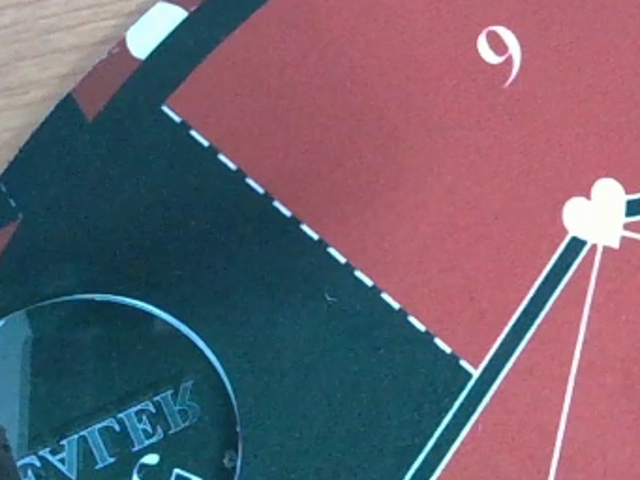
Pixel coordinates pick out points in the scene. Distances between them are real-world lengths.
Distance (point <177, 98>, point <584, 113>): 0.091 m
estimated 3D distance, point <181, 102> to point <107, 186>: 0.023 m
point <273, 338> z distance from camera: 0.155 m
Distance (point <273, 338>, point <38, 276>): 0.049 m
